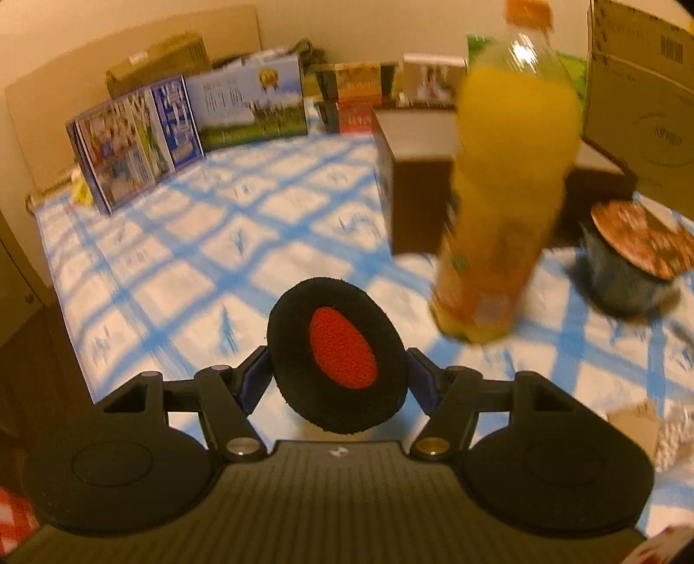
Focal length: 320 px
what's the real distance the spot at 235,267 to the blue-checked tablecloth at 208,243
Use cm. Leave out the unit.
7.8

